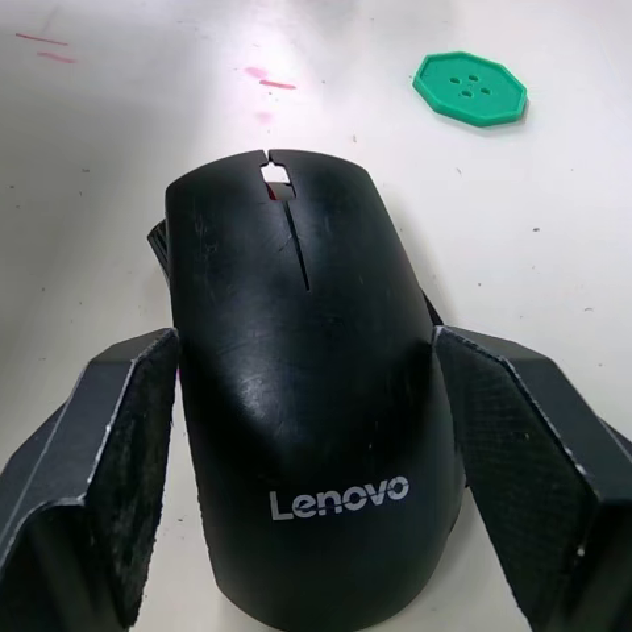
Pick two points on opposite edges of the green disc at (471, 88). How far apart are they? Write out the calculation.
Physical size ≈ 4.8 cm
Opposite edges: (418, 71), (524, 106)
Size in pixels = √((524 - 418)² + (106 - 71)²) = 112 px
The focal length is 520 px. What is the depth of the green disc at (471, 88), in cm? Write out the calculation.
Distance = focal length × physical size / size in pixels = 520 × 4.8 / 112 = 22.3 cm
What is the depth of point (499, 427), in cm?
7.3
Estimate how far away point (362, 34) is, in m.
0.258
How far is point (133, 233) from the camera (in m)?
0.170
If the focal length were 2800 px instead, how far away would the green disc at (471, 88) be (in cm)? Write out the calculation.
Distance = focal length × physical size / size in pixels = 2800 × 4.8 / 112 = 120.0 cm
